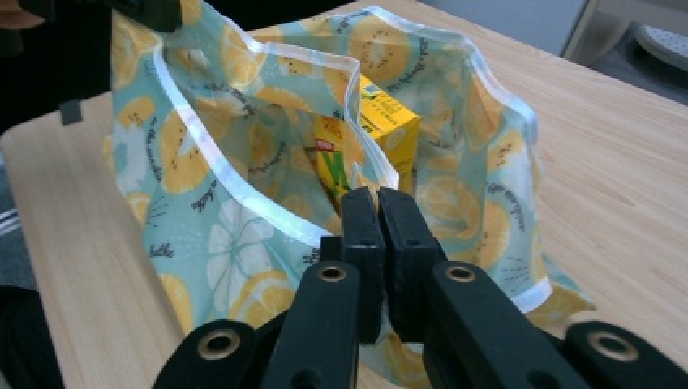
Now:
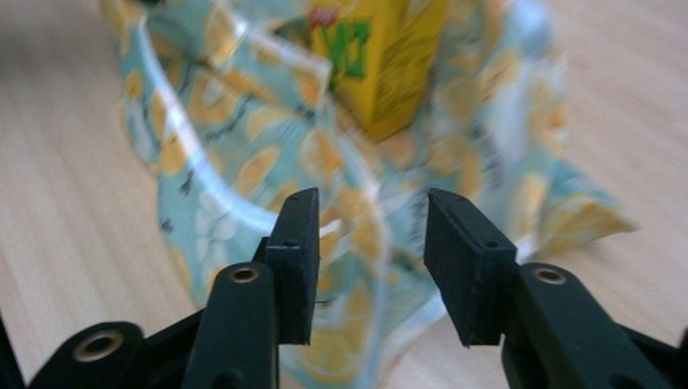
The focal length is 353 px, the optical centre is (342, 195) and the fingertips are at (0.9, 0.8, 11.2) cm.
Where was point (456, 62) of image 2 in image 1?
[436, 163]
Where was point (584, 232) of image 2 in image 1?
[555, 311]
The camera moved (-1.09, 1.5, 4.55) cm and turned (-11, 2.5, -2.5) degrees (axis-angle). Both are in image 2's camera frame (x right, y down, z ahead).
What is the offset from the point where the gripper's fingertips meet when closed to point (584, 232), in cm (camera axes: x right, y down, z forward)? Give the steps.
Same point in image 1: (555, 311)
Lens distortion: small
With the camera's turn undone = (555, 311) rotated by (11, -2.5, 2.5) degrees = (522, 246)
Disparity in x = 522 - 584 = -62 px
Pixels from centre = 522 - 342 = 180 px
Depth = (focal length * move right - pixels from centre * move ahead) / disparity = (353 * (-1.09) - 180 * 4.55) / (-62) = (-384.77 - 819) / (-62) = -1203.77 / (-62) = 19.4 cm
Right of the camera: about 13.5 cm
Down from the camera: about 2.1 cm
From the fingertips = (right, down, depth) - fingertips = (13.5, 2.1, 19.4) - (0.9, 0.8, 11.2) = (12.6, 1.3, 8.2) cm
Would closing now pinch that exact spot? no
